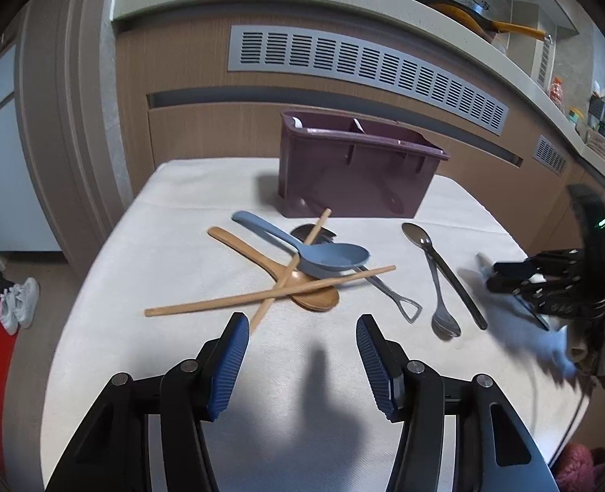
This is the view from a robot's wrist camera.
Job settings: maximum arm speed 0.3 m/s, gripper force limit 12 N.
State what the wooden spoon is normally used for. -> A wooden spoon is normally used for stirring or serving food.
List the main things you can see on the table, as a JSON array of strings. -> ["purple utensil holder", "blue spoon", "wooden spoon", "wooden chopsticks", "metal spoons", "metal utensil with an open looped end"]
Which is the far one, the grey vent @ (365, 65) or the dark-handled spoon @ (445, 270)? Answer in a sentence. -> It would be the grey vent.
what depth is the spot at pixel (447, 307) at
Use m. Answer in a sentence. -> It's about 0.202 m away.
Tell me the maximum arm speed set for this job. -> The maximum arm speed is set to 0.3 m/s.
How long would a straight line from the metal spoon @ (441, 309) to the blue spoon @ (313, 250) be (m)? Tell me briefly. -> Around 0.133 m, point to point.
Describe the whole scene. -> A white-covered table holds a purple bin and a loose spread of spoons, chopsticks and other utensils. Two dark gripper fingers reach in from the bottom, and another black robotic gripper is visible at the right. Behind the table are wood-toned panels with grey vents below a light countertop.
